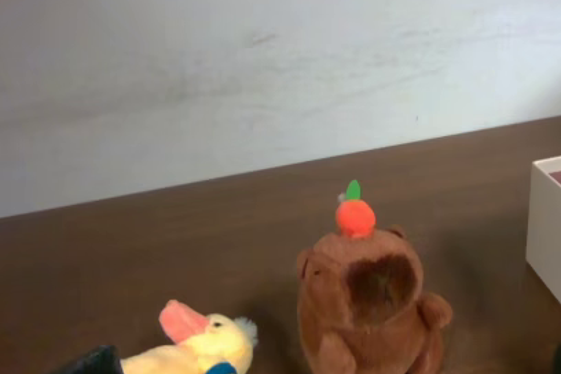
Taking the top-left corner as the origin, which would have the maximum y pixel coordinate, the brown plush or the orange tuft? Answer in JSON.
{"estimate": "the brown plush"}
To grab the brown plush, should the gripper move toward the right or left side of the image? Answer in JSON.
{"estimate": "right"}
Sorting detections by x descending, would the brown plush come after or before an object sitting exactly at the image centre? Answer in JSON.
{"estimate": "before"}
